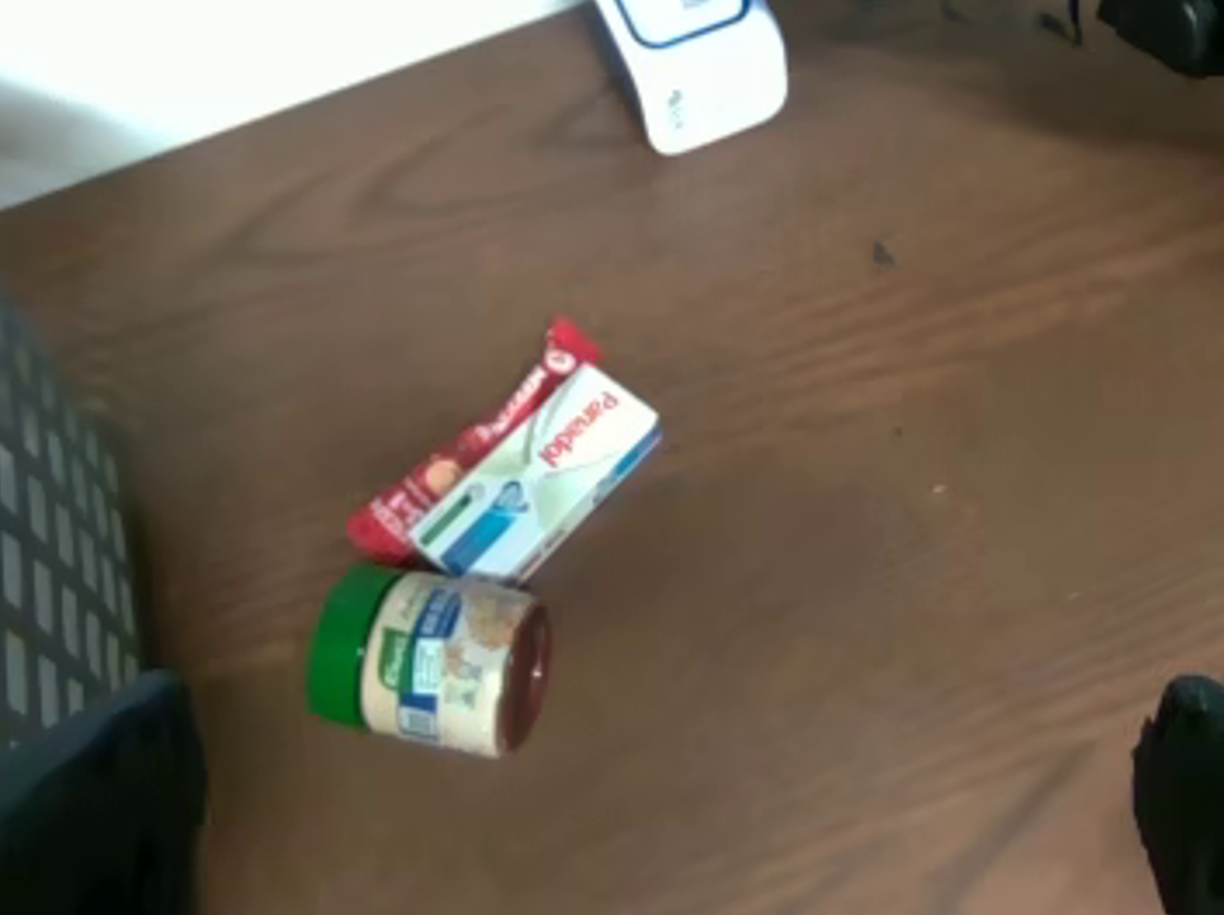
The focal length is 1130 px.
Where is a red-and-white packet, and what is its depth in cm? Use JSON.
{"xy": [386, 518], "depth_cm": 54.0}
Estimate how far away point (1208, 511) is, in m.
0.52
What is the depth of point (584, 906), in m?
0.45
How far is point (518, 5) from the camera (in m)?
0.73
